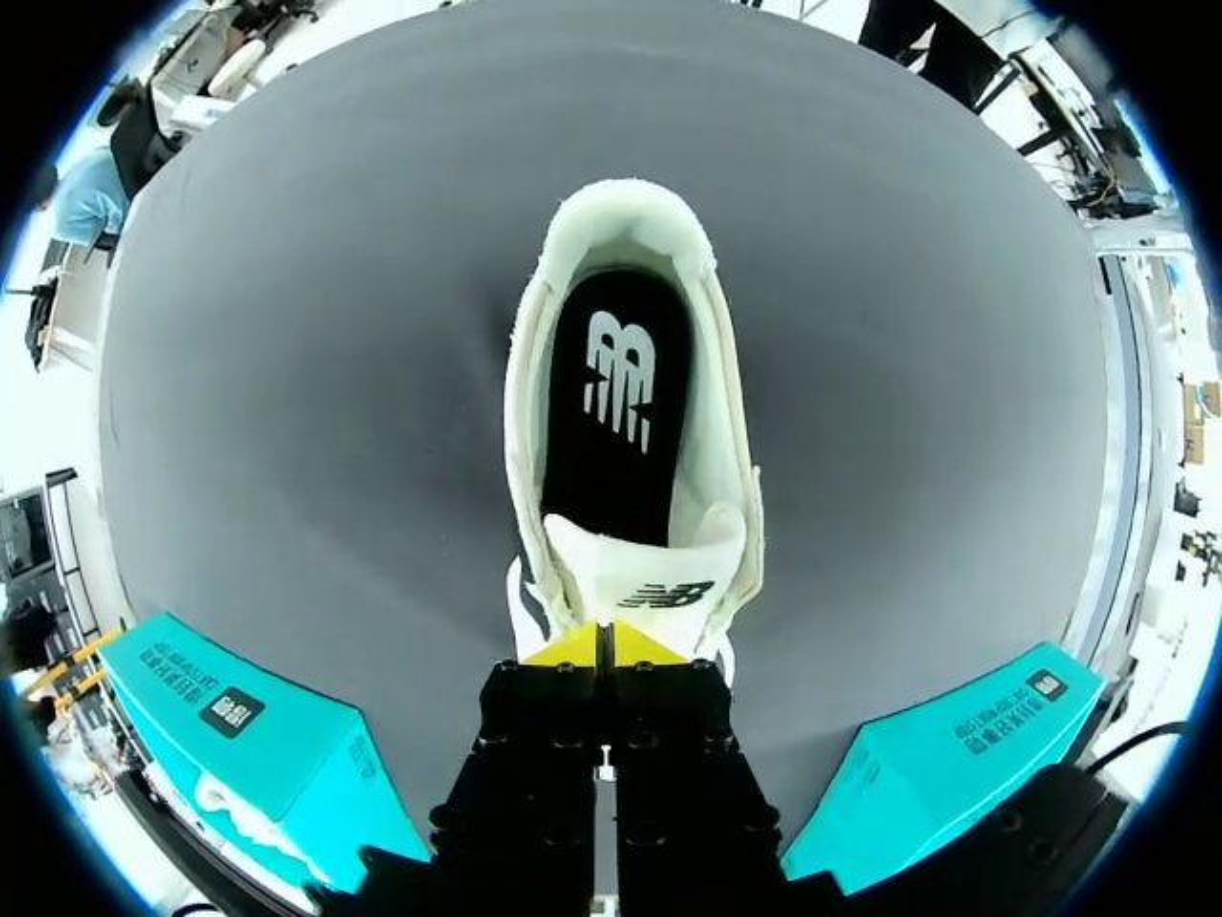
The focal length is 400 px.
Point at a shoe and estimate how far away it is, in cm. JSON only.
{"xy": [634, 482], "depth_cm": 17.7}
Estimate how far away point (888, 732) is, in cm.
22.3
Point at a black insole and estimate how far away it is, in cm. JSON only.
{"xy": [621, 354], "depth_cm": 16.7}
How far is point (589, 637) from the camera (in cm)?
9.6
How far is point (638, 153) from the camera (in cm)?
19.1
